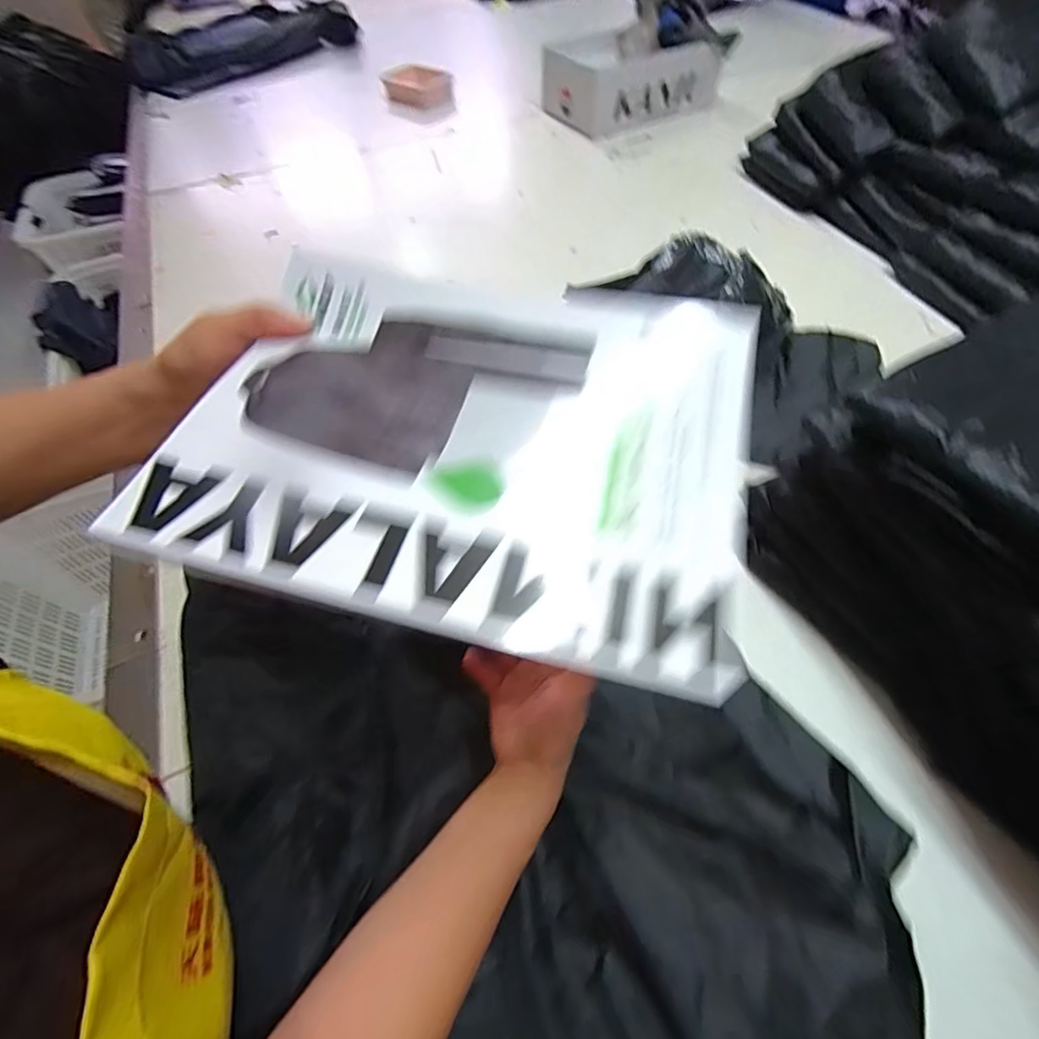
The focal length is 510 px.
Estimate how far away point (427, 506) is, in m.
0.259
